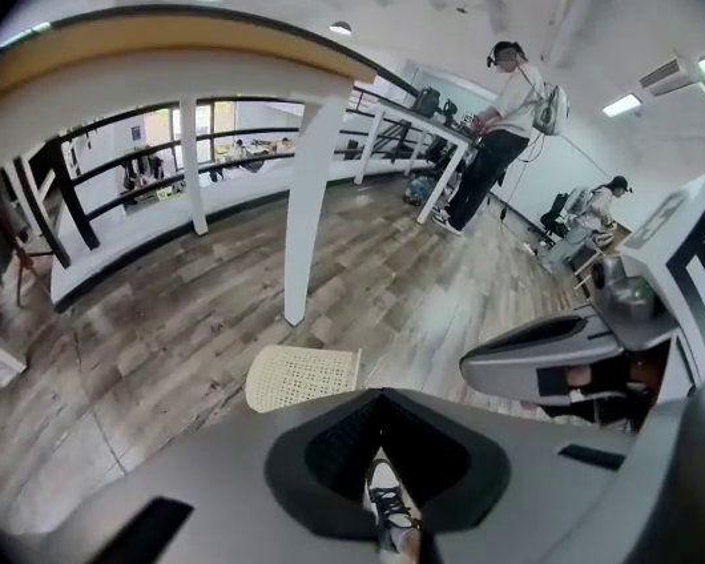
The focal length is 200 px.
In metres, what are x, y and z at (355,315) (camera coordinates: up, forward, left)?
(-0.141, 0.821, -0.012)

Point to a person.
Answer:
[502,116]

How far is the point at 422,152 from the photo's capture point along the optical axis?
268.0 centimetres

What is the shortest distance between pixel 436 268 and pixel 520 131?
47.44 inches

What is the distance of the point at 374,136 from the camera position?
1432 mm

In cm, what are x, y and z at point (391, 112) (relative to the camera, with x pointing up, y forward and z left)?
(127.5, 122.6, -25.2)

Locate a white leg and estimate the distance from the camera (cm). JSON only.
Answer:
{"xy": [307, 209], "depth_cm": 41.0}

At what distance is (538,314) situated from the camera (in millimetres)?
1233

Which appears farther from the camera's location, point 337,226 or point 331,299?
point 337,226

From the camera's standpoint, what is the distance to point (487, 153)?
1184 millimetres

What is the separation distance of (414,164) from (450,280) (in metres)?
2.246

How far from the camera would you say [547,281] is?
1790 millimetres

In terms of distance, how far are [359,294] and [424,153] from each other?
2.728m

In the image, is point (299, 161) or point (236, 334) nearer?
point (299, 161)

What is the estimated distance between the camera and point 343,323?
30.74 inches

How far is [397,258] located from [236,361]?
94.5 cm

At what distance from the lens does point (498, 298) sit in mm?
1196

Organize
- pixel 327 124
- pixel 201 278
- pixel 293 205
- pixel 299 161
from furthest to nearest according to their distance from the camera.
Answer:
pixel 201 278 → pixel 293 205 → pixel 299 161 → pixel 327 124

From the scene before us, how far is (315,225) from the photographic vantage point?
1.505ft
